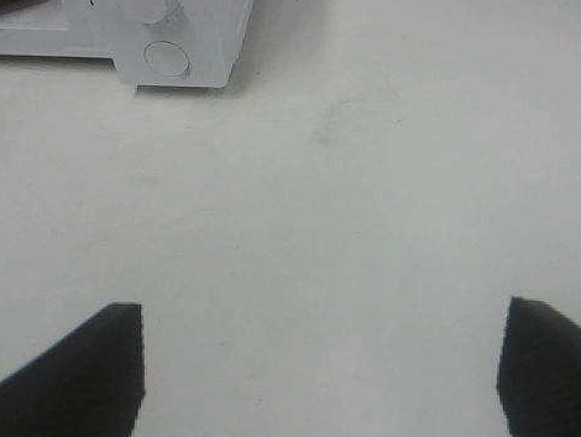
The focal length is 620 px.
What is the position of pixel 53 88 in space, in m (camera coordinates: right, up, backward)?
(-0.212, 0.117, -0.565)

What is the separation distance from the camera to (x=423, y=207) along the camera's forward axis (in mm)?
457

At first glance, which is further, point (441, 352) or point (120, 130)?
point (120, 130)

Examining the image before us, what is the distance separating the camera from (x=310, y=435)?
0.361 metres

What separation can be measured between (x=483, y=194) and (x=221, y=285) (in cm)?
20.6

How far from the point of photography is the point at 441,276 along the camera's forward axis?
0.419m

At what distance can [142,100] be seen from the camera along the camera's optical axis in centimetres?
55.0

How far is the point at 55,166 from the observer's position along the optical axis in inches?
19.92

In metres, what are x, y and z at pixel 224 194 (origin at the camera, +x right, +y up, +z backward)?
(-0.051, 0.018, -0.476)

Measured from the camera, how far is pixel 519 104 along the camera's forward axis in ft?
1.703

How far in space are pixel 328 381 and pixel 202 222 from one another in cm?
15.4

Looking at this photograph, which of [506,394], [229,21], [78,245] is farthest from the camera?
[229,21]

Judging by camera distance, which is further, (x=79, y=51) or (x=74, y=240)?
(x=79, y=51)

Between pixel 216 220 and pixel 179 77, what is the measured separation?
0.141m

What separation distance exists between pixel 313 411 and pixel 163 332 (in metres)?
0.110

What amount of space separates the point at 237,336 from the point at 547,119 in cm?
31.2

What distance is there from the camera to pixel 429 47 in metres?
0.574

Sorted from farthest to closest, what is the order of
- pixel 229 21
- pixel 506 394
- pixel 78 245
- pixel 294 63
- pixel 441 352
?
pixel 294 63, pixel 229 21, pixel 78 245, pixel 441 352, pixel 506 394

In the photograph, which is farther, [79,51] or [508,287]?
[79,51]

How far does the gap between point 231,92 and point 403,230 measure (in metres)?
0.210

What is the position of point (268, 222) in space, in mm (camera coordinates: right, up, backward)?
(-16, -3, -457)

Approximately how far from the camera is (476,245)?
1.421 ft

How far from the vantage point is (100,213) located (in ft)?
1.550
